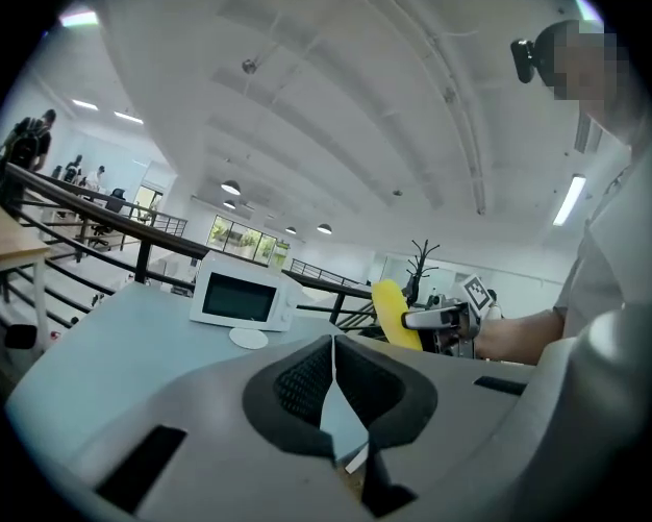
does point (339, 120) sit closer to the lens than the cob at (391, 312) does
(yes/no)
No.
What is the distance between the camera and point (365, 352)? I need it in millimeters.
82 mm.
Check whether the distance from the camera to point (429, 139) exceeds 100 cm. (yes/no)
Yes.
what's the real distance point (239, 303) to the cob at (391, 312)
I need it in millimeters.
588 mm.
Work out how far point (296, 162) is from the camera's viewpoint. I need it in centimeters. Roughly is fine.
382 cm.
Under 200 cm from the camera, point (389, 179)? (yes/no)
No.
